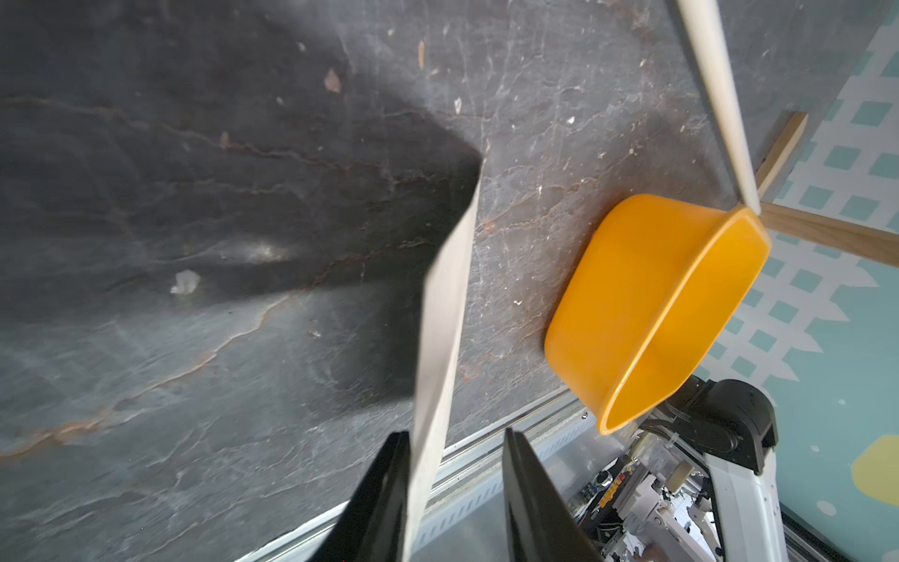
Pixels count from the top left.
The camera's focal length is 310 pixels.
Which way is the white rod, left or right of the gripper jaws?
right
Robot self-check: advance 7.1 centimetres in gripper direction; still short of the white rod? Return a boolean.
true
